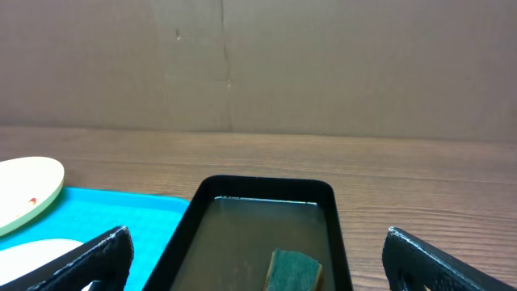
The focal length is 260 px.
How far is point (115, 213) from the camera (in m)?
0.377
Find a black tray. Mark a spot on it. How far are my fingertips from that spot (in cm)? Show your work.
Where the fingertips would meet: pixel (255, 240), depth ≈ 9.5 cm
Black tray: pixel (252, 215), depth ≈ 36.7 cm
Forward = object depth − fingertip depth = 36.7 − 9.5 = 27.2 cm
Right of the fingertips ≈ -0.5 cm
Down from the fingertips ≈ 6.4 cm
Straight-line distance = √(forward² + right² + down²) = √(27.2² + (-0.5)² + 6.4²) = 27.9 cm
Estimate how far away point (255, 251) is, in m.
0.310
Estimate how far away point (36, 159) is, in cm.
44.9
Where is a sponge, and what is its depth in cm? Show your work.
Location: (295, 269)
Edges: (269, 269), (321, 269)
Apparent size = 321 − 269 = 52 px
Real size ≈ 5.2 cm
Depth = focal length × real size ÷ apparent size = 260 × 5.2 ÷ 52 = 26.0 cm
